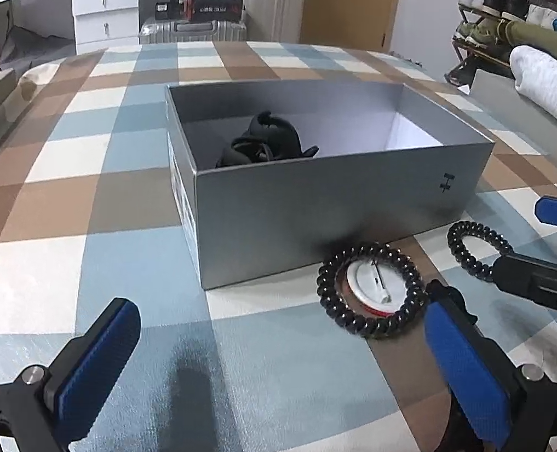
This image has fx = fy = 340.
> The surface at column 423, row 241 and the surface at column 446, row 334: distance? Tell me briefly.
115 mm or so.
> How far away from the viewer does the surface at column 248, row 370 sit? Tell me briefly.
128 mm from the camera.
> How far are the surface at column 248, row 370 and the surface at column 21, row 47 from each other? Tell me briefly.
Approximately 2109 mm.
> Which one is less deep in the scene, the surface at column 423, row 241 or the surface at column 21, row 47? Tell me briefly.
Should be the surface at column 423, row 241.
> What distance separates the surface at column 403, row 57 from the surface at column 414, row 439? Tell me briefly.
I'd say 2522 mm.
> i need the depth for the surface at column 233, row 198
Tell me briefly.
Roughly 126 mm.
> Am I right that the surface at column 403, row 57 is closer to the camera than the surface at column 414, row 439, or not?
no
